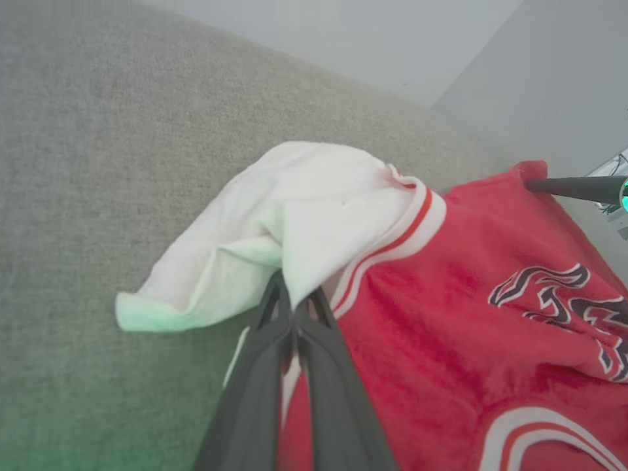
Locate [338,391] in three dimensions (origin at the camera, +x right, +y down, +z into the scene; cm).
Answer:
(0.5, 3.2, 6.3)

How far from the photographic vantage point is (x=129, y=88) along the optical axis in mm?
152

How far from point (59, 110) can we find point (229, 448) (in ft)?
0.481

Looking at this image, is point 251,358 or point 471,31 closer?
point 251,358

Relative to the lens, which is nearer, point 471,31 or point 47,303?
point 47,303

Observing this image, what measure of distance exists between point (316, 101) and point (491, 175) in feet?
0.619

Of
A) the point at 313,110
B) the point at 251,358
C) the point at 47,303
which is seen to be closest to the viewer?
the point at 251,358

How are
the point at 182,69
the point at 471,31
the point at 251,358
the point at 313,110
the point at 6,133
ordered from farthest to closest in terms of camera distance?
1. the point at 471,31
2. the point at 313,110
3. the point at 182,69
4. the point at 6,133
5. the point at 251,358

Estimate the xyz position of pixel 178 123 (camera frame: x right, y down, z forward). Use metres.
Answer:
(-0.065, -0.054, 0.153)

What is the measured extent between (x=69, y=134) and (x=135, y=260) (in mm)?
62

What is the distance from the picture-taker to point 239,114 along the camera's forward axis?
0.180m

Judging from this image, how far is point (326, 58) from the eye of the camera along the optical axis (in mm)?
514

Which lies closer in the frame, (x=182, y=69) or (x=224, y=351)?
(x=224, y=351)

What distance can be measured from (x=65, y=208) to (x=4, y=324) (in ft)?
0.138

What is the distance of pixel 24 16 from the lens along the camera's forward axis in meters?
0.150

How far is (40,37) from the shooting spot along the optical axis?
0.146 m

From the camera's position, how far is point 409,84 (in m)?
0.606

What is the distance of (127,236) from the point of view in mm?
110

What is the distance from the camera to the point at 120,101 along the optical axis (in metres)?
0.144

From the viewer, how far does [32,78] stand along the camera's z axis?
0.423 ft

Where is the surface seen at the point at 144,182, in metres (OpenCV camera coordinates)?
(-0.068, -0.021, 0.125)

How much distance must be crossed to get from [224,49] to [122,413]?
0.223 metres

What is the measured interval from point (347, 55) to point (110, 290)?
0.536 metres
